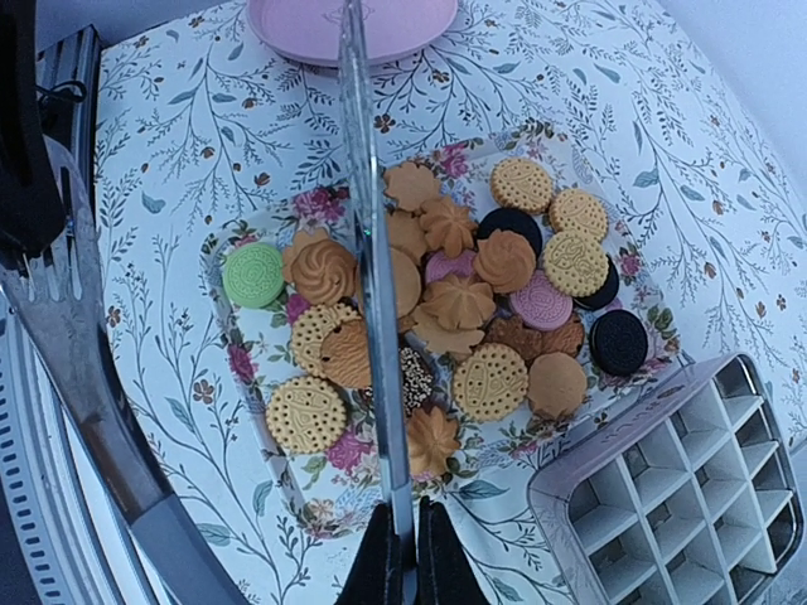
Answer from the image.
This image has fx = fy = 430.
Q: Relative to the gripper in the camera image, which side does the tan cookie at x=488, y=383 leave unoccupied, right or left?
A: left
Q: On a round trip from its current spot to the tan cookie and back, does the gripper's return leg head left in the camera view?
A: yes
